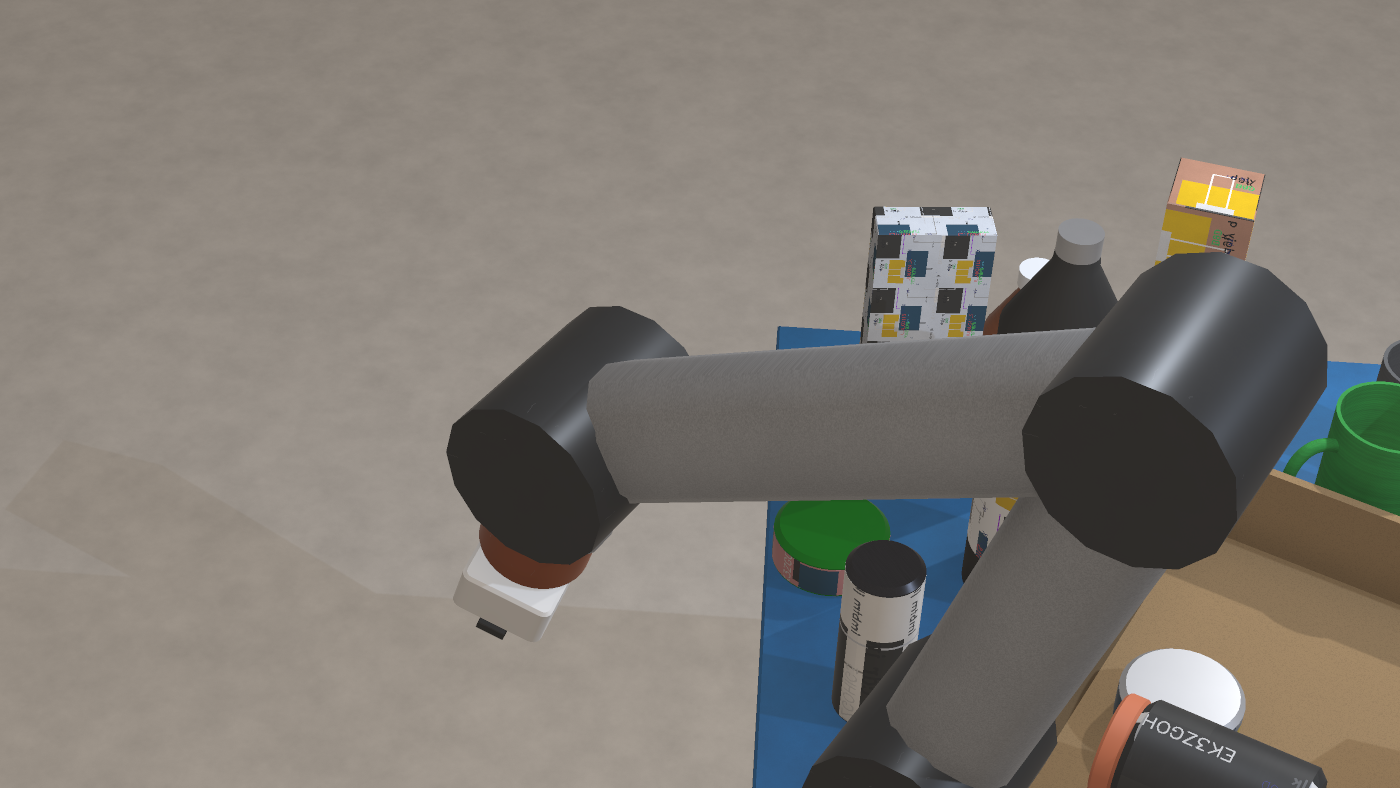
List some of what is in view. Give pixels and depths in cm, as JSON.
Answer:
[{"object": "box", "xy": [928, 273], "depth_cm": 172.7}]

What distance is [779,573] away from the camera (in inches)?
65.00

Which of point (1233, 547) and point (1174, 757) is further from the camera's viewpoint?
point (1233, 547)

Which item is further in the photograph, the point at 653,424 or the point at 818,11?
the point at 818,11

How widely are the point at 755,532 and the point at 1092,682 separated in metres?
1.416

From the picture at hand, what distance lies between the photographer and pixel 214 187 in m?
3.545

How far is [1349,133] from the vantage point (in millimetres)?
3782

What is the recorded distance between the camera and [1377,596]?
5.412ft

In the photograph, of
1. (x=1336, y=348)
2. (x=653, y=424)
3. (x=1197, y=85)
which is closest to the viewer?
(x=653, y=424)

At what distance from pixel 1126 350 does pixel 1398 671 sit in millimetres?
700

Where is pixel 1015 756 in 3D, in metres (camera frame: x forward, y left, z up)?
(1.204, -0.168, -0.193)

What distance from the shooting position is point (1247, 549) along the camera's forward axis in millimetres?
1684

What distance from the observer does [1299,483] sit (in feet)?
5.361

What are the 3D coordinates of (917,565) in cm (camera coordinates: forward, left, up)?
(146.8, -14.1, -11.2)

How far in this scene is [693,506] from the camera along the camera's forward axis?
3010mm

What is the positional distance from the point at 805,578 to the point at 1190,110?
2.401m

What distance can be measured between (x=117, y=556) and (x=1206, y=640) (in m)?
1.701

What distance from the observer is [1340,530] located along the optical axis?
64.37 inches
